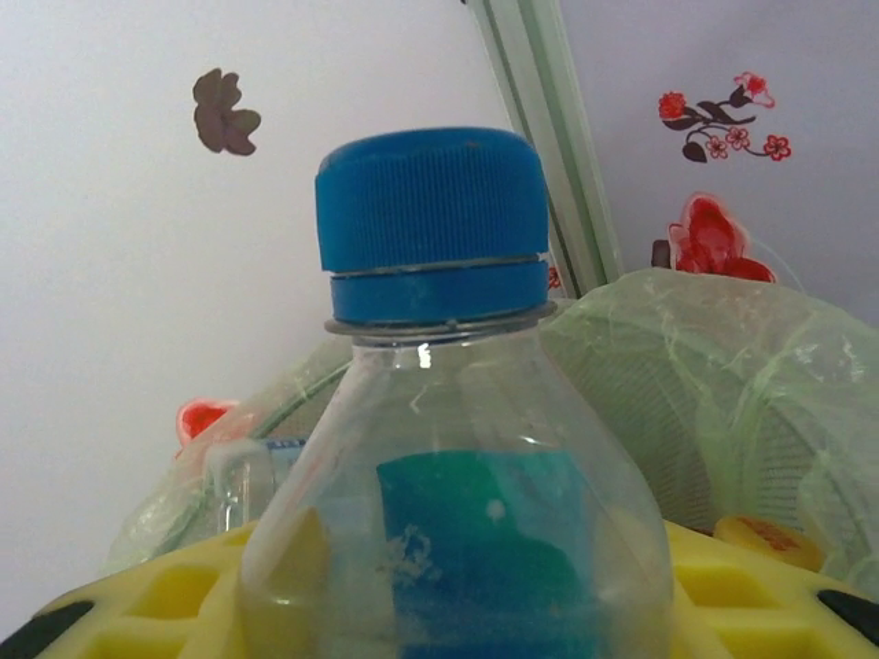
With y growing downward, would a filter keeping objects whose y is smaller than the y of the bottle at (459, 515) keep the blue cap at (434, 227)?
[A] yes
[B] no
A

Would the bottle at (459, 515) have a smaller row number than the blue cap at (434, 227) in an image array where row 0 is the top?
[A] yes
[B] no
B

